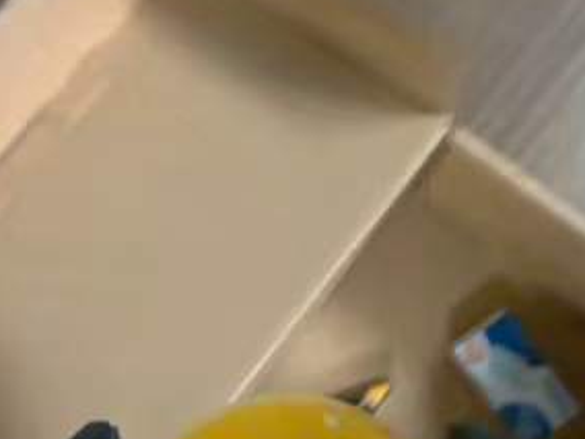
Question: If I drew a straight line from the spot at pixel (x=468, y=95) to the spot at pixel (x=87, y=339), how long would it be?
A: 0.100 m
B: 0.424 m
C: 0.206 m
Answer: C

Question: For this image, is the spot at pixel (x=398, y=336) less than 0.1 m away from the camera?
A: Yes
B: No
Answer: B

Question: how far is the spot at pixel (x=114, y=328) from the spot at pixel (x=398, y=336) in real life
A: 1.236 m
B: 0.286 m
C: 0.595 m
D: 0.138 m
Answer: D

Question: What distance is the spot at pixel (x=27, y=277) from the camera at?
A: 0.160 m
B: 0.240 m
Answer: B

Question: Need the closer of the spot at pixel (x=289, y=411) and the spot at pixel (x=87, y=339) to the camera.
A: the spot at pixel (x=87, y=339)
B: the spot at pixel (x=289, y=411)
Answer: B

Question: Which of these two is further from the camera: the spot at pixel (x=468, y=95), the spot at pixel (x=114, y=328)?
A: the spot at pixel (x=468, y=95)
B: the spot at pixel (x=114, y=328)
Answer: A

Question: Along the viewing direction, how far away is the spot at pixel (x=328, y=23)?
A: 0.228 m
B: 0.356 m
Answer: A

